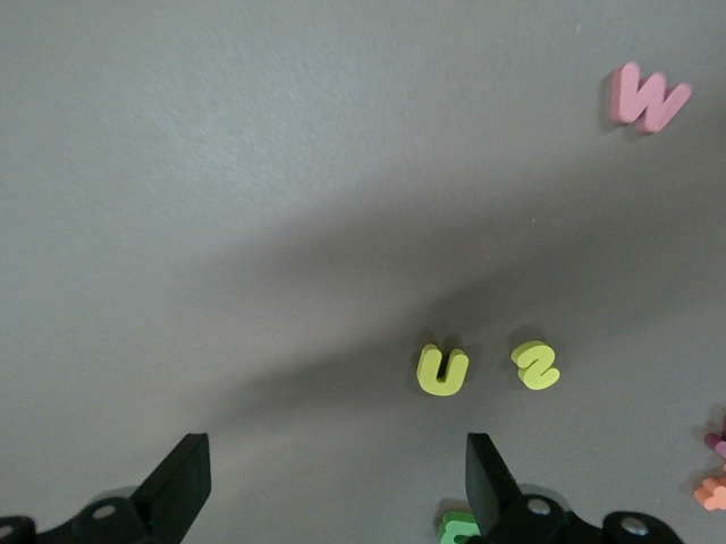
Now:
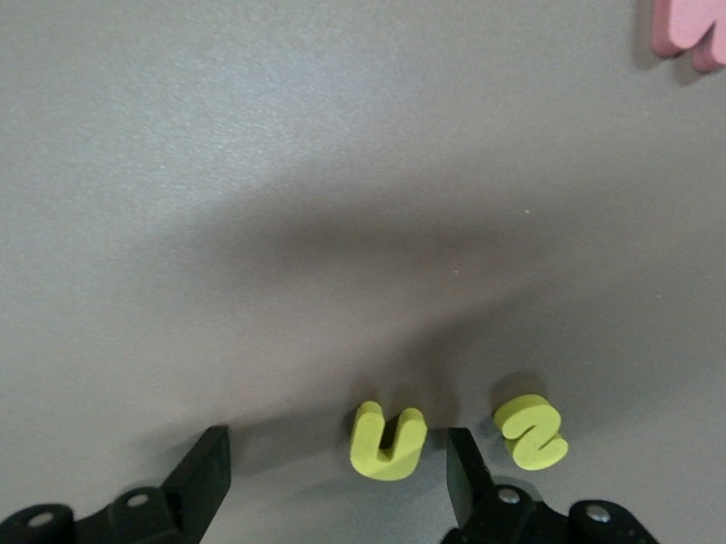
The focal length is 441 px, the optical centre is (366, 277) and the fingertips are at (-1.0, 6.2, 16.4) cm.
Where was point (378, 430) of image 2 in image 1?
[437, 361]
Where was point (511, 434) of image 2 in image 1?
[522, 365]
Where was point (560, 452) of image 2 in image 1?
[555, 377]
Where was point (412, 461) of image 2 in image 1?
[459, 383]
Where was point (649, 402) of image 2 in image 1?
[615, 343]
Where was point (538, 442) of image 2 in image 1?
[540, 370]
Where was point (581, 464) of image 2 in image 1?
[569, 385]
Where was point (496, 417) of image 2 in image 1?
[512, 355]
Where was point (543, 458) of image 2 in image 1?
[543, 381]
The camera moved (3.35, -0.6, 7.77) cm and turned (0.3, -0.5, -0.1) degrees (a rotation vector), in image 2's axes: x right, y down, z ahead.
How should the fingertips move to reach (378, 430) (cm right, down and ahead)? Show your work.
In image 1: (437, 361)
Lens distortion: small
Corrected for the turn = (437, 361) rotated by (-0.3, 0.5, 0.1) degrees = (441, 364)
Shift in y = 364 - 430 = -66 px
Pixels from centre = 364 - 277 = 87 px
Depth = (focal length × move down - pixels from centre × move ahead) / shift = (441 × (-0.6) - 87 × 7.77) / (-66) = (-264.6 - 675.99) / (-66) = -940.59 / (-66) = 14.3 cm
Right of the camera = (x - centre x) × depth / focal length = (378 - 366) × 14.3 / 441 = 0.4 cm
Down from the camera = (y - centre y) × depth / focal length = (430 - 277) × 14.3 / 441 = 5.0 cm
Offset = (right, down, depth) - fingertips = (0.4, 5.0, 14.3) - (-1.0, 6.2, 16.4) = (1.4, -1.2, -2.1) cm
If I closed now, would that point be between the fingertips? maybe
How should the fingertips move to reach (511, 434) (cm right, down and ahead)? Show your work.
In image 1: (522, 365)
Lens distortion: small
Corrected for the turn = (522, 365) rotated by (-0.3, 0.5, 0.1) degrees = (526, 368)
Shift in y = 368 - 434 = -66 px
Pixels from centre = 368 - 277 = 91 px
Depth = (focal length × move down - pixels from centre × move ahead) / shift = (441 × (-0.6) - 91 × 7.77) / (-66) = (-264.6 - 707.07) / (-66) = -971.67 / (-66) = 14.7 cm
Right of the camera = (x - centre x) × depth / focal length = (511 - 366) × 14.7 / 441 = 4.8 cm
Down from the camera = (y - centre y) × depth / focal length = (434 - 277) × 14.7 / 441 = 5.2 cm
Offset = (right, down, depth) - fingertips = (4.8, 5.2, 14.7) - (-1.0, 6.2, 16.4) = (5.8, -1.0, -1.7) cm
If I closed now, would that point be between the fingertips? no
